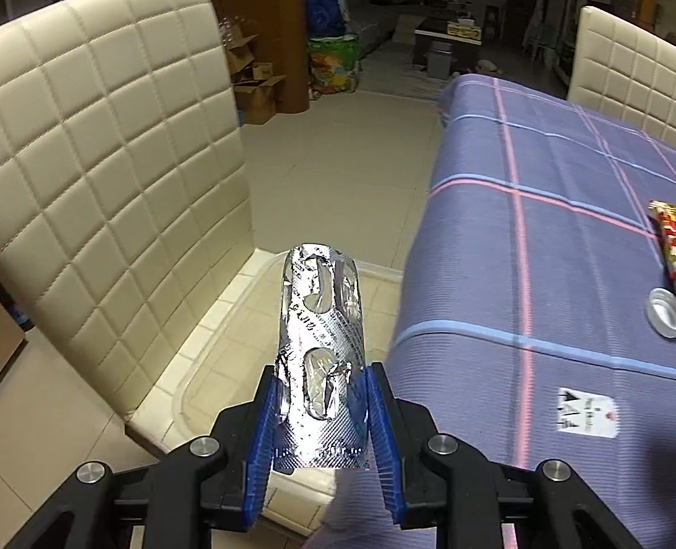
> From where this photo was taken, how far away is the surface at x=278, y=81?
82.3 inches
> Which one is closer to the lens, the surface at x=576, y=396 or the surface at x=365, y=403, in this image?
The surface at x=365, y=403
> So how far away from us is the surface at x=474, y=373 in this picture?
7.3 inches
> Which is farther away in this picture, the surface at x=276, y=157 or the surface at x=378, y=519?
The surface at x=276, y=157
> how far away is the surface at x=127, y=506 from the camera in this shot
2.3 inches
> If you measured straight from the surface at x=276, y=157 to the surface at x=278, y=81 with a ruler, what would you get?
25.2 inches
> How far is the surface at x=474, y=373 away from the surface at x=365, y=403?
4.0 inches
